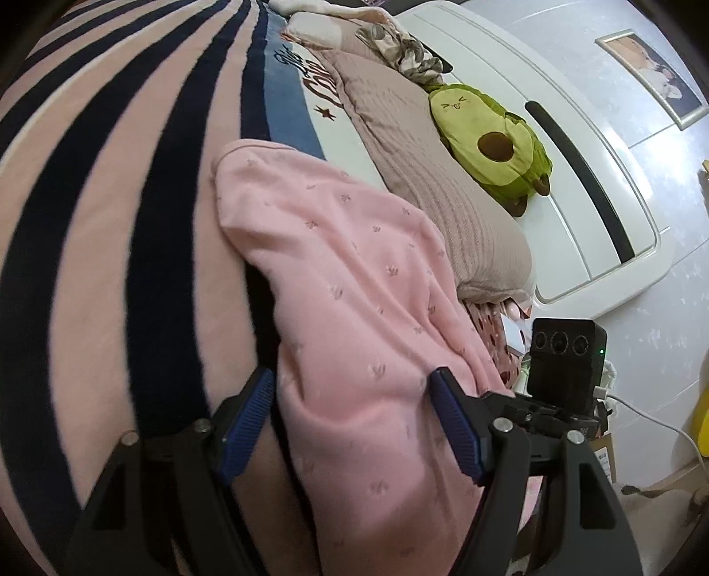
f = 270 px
Depth reading at the pink garment at 349,288? No need to be exact. Don't use digits.
Answer: Twelve centimetres
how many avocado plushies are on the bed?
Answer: just one
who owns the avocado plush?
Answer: can't tell from the photo
Identify whichever of the beige pillow at 425,177 and the green avocado plush at 487,132 lies farther from the camera.
Answer: The green avocado plush
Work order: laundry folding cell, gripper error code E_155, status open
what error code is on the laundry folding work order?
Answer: The work order lists error code E_155.
Based on this photo, what's the distance between the green avocado plush at 487,132 and the pink garment at 349,288? No need to be exact. Don't use digits.
Answer: Fifty-nine centimetres
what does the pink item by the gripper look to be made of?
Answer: It looks like soft fabric.
Camera distance of the point at 155,145? No need to be exact. Don't use digits.
Answer: Eleven centimetres
